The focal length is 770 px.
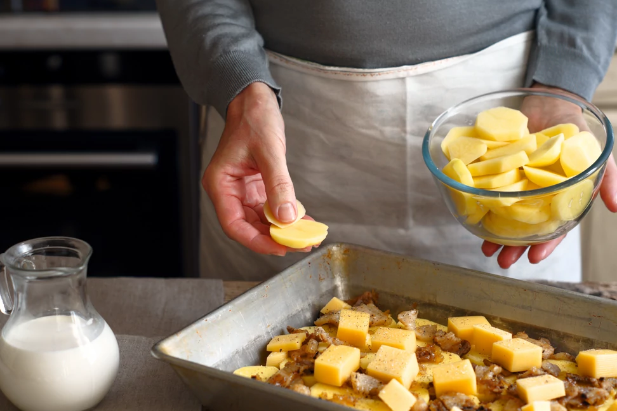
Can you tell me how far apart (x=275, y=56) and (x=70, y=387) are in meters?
0.68

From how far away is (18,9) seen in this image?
213cm

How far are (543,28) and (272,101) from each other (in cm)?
47

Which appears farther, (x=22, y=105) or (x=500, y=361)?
(x=22, y=105)

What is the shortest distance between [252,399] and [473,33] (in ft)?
2.39

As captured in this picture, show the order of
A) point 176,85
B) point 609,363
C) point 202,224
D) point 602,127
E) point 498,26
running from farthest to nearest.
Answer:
point 176,85 → point 202,224 → point 498,26 → point 602,127 → point 609,363

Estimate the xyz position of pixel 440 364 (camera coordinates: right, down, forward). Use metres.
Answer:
(0.15, 0.18, 0.89)

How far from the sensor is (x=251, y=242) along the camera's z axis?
98 cm

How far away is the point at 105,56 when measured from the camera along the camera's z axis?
2078 mm

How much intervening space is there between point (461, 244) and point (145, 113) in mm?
1161

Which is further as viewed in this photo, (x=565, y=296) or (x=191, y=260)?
(x=191, y=260)

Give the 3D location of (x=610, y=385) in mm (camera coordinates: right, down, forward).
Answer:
(330, 196, 840)

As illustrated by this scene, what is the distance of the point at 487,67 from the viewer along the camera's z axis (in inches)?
49.4

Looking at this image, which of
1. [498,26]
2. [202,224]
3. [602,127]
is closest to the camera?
[602,127]

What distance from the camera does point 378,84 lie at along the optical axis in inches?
48.2

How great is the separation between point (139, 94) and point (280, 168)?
1245 mm

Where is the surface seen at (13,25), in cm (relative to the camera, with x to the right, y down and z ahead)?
(-78, -47, 203)

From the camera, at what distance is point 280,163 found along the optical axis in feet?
3.24

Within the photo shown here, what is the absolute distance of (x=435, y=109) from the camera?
1.26 metres

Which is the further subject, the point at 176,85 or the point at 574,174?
the point at 176,85

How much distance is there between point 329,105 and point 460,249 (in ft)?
1.06

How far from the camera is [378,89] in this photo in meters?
1.23

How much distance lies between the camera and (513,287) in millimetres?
963
